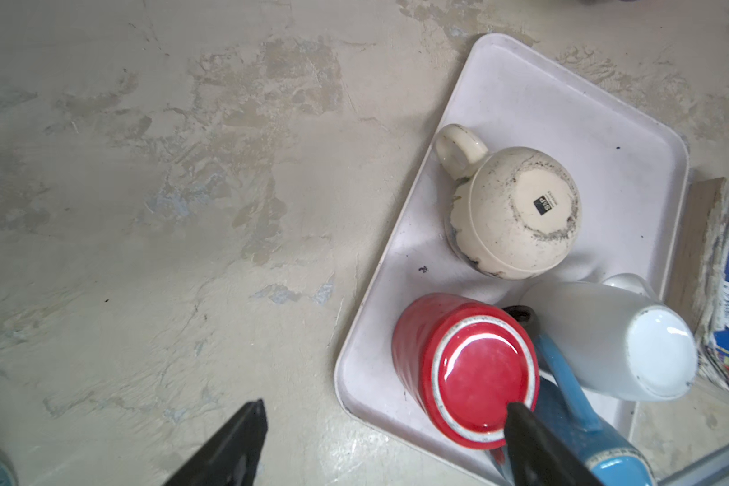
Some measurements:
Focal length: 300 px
The remaining forward travel before the fingers are even with the cream mug near x=518, y=213 is 4.9 inches.
The gap from the gripper tips to the blue mug near x=611, y=466 is around 6.8 inches.
The distance from the fingertips to the white mug near x=626, y=339 is 7.2 inches.
The distance between the camera and the red mug near x=476, y=372 comes out to 7.6 inches.
